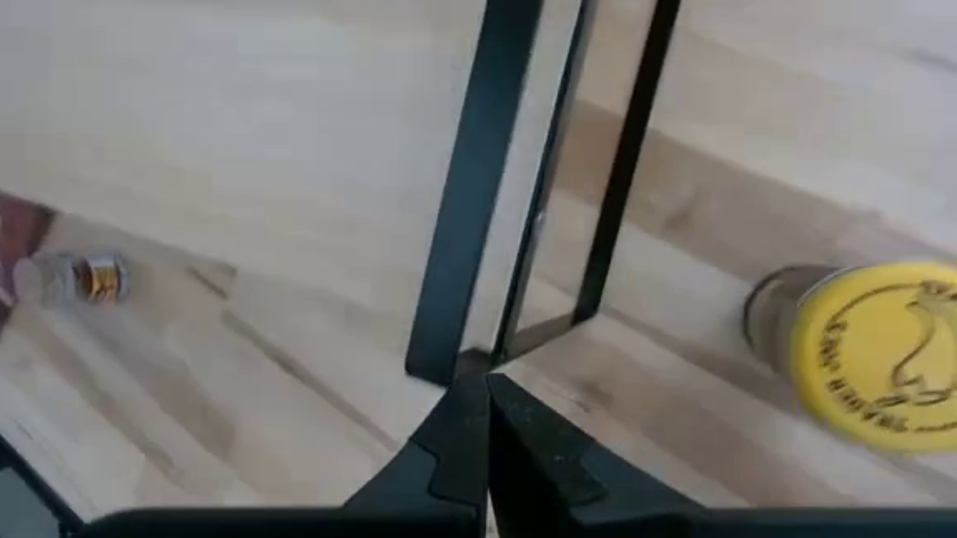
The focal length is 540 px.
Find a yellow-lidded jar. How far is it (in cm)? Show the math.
Position in the image: (877, 353)
Opposite edges: (849, 269), (849, 437)
Size in the image = 437 - 269 = 168 px
Actual size: about 4.4 cm
Distance from the camera = focal length * actual size / size in the image = 540 * 4.4 / 168 = 14.1 cm
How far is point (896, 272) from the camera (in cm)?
13.4
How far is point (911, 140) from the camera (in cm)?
21.3
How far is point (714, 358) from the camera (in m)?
0.25
